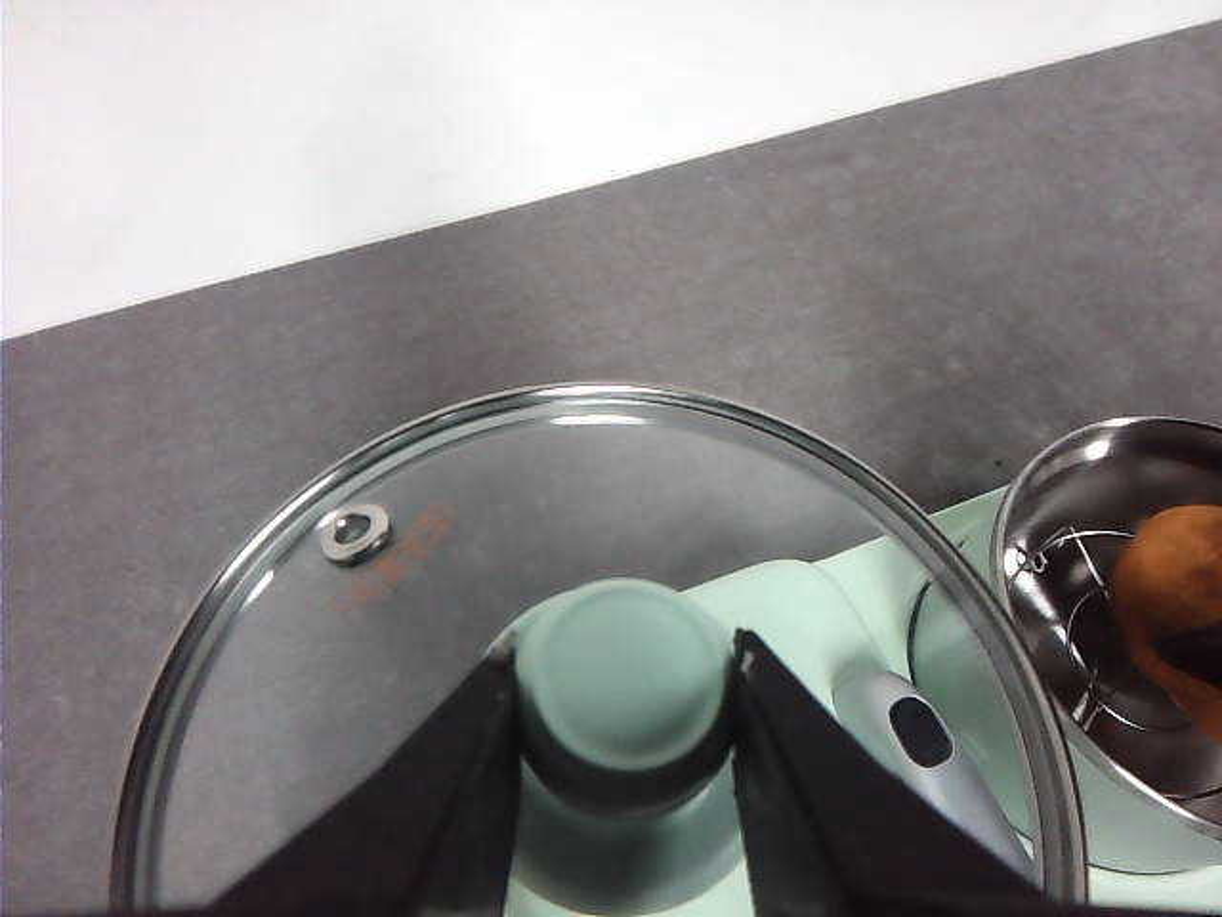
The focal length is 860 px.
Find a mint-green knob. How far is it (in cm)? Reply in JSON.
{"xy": [621, 658], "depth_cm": 11.1}
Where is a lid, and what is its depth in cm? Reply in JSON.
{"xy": [367, 597], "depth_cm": 16.2}
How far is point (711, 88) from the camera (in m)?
0.561
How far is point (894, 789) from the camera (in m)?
0.081
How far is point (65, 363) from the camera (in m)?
0.495
